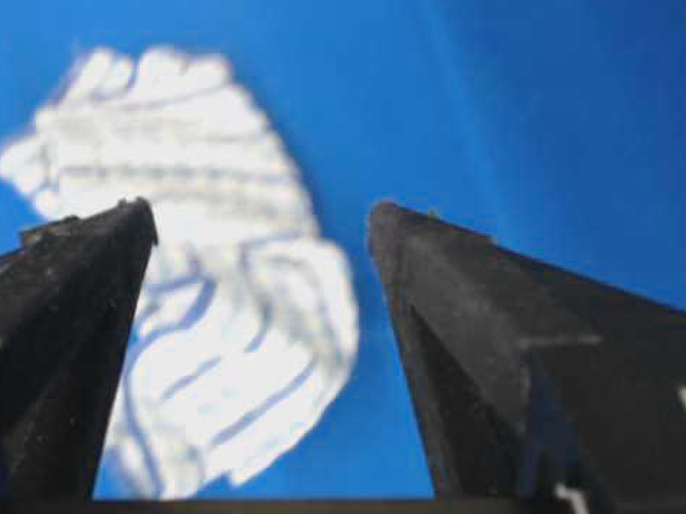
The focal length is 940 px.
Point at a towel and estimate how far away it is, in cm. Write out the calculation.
Position in the image: (196, 147)
Endpoints: (106, 50), (270, 465)
Size in the image = √((270 - 106)² + (465 - 50)²) = 446 px
Real size ≈ 21.1 cm
Depth = focal length × real size / size in the image = 940 × 21.1 / 446 = 44.5 cm
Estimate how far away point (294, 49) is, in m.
0.47
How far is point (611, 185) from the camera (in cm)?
46.5
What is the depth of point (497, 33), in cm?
48.7
